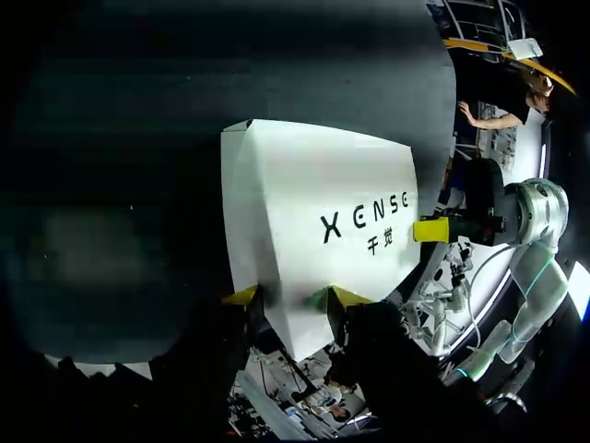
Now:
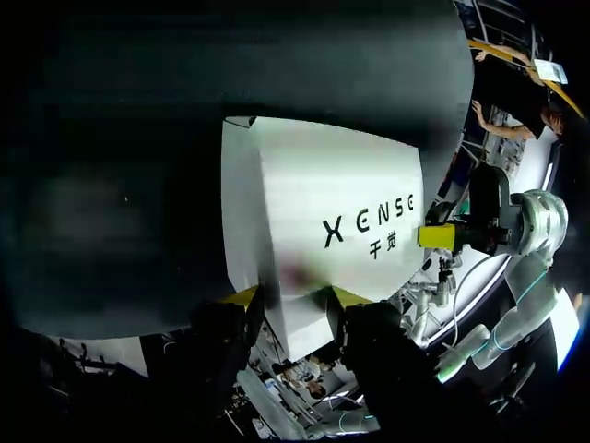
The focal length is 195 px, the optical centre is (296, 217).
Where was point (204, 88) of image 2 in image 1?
[202, 105]
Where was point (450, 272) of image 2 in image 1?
[462, 276]
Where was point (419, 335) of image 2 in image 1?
[440, 344]
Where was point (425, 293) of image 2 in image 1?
[440, 301]
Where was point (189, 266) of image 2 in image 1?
[195, 285]
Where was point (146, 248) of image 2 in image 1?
[150, 266]
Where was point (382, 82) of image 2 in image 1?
[366, 91]
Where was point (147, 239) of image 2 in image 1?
[152, 256]
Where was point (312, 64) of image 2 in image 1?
[299, 79]
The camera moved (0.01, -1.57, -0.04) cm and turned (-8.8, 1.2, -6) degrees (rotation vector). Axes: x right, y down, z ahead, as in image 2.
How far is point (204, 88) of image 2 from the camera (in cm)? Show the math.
Same point in image 1: (202, 105)
Lens distortion: too large to triangulate
Depth by eye ≈ 8.3 cm
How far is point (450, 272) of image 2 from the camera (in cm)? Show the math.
Same point in image 1: (462, 276)
Lens distortion: too large to triangulate
Depth by eye ≈ 106.5 cm
